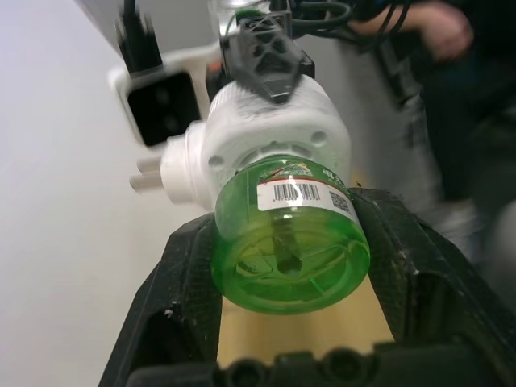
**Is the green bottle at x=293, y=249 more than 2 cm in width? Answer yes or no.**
yes

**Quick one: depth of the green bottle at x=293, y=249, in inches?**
approximately 3 in

